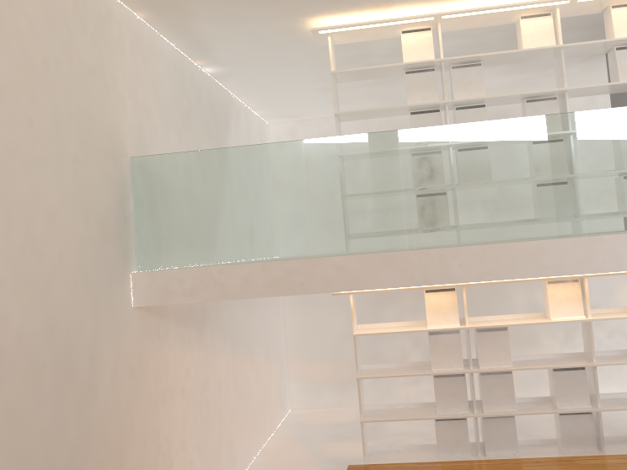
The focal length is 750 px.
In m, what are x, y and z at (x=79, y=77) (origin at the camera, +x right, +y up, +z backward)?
(-1.36, 0.92, -4.28)

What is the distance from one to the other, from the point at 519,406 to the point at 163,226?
306cm

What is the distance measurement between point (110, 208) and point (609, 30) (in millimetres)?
4008

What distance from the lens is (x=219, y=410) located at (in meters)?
6.67

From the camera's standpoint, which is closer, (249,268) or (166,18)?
(249,268)

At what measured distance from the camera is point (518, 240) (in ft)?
15.2

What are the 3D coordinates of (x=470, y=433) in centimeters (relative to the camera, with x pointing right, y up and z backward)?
(169, -214, -818)

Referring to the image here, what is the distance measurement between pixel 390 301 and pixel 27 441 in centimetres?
690

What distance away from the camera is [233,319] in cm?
740

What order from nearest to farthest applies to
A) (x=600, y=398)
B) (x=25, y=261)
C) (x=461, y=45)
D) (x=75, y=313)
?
(x=25, y=261) → (x=75, y=313) → (x=600, y=398) → (x=461, y=45)

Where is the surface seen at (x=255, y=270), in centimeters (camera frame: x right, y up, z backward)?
(-36, -22, -472)

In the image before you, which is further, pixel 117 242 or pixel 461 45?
pixel 461 45

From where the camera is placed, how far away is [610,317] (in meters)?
5.54

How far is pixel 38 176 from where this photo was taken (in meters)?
3.71

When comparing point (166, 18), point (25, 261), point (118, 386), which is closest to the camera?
point (25, 261)

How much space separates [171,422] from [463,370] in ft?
7.22

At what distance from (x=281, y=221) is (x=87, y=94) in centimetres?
143

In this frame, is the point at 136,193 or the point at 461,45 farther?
the point at 461,45

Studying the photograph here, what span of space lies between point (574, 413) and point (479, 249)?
214 cm

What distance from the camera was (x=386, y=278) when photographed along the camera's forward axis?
462 centimetres

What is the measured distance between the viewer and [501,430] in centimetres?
576

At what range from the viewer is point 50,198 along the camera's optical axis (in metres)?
3.83

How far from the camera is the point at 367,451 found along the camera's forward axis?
6.00m
